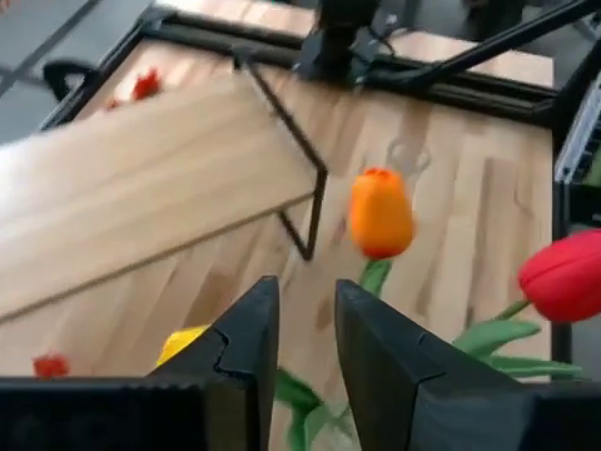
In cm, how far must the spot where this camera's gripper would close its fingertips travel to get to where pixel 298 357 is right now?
36.6

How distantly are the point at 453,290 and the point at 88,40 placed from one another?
2330 mm

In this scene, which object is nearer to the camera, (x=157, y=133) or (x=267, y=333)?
(x=267, y=333)

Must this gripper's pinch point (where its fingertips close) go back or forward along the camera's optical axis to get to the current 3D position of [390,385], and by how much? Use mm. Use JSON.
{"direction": "back", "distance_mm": 40}

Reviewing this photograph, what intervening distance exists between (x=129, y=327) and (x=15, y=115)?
185.3 cm

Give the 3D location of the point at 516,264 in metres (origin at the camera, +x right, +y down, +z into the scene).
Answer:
(0.273, 0.050, 0.529)

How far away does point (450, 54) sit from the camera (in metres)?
0.739

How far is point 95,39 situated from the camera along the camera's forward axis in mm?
2097

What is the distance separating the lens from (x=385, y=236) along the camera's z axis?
8.08 inches

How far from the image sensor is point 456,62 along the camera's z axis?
620 mm

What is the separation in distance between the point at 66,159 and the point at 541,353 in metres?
0.556

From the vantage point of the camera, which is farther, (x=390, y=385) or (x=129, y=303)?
(x=129, y=303)

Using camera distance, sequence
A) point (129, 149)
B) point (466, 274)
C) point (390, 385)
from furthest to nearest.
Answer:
point (466, 274), point (129, 149), point (390, 385)

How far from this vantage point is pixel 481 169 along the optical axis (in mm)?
609

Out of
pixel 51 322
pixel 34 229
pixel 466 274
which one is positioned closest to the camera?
pixel 34 229

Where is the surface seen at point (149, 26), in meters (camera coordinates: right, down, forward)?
(-0.281, -0.369, 0.734)

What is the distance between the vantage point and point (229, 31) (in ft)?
2.445

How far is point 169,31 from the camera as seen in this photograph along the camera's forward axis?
0.733 meters

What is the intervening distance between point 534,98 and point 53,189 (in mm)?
692

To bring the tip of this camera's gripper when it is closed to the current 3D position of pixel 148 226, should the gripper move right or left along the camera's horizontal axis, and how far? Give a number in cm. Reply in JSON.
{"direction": "left", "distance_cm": 14.3}

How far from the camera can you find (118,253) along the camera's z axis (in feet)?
1.142

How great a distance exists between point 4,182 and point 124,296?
0.593 ft

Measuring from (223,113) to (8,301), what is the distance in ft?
0.901

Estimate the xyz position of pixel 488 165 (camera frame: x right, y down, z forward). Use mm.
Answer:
(276, -87, 614)

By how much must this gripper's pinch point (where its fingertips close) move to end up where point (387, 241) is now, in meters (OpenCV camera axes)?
(0.040, -0.012, 0.096)

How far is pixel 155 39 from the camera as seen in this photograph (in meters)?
0.742
